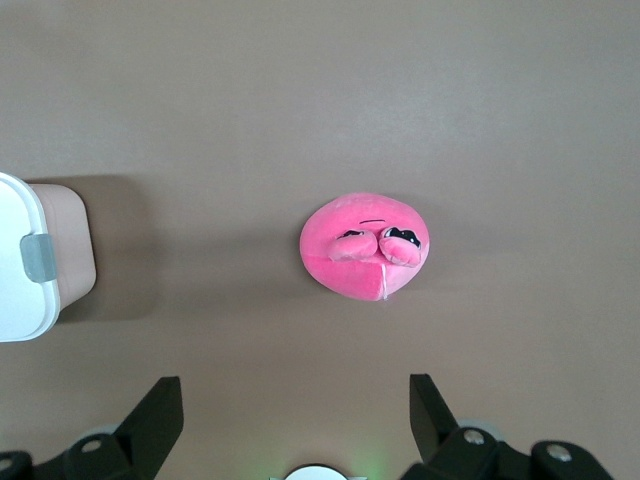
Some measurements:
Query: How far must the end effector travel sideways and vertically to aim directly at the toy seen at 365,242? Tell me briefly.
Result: Roughly 6.4 cm to the right and 2.5 cm up.
